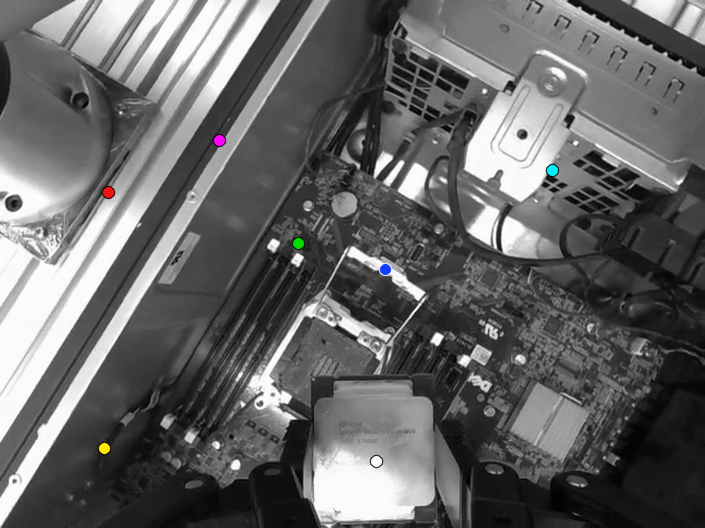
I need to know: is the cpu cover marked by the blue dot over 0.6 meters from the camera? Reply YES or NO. NO.
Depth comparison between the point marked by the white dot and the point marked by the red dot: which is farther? The point marked by the red dot.
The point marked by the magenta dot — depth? 0.187 meters.
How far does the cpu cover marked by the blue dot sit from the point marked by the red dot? 0.241 meters.
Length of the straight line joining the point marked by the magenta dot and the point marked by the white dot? 0.143 meters.
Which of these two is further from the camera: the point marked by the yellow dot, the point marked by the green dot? The point marked by the green dot.
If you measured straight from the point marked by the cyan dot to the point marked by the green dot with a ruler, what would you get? 0.191 meters.
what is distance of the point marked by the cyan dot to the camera 0.307 meters.
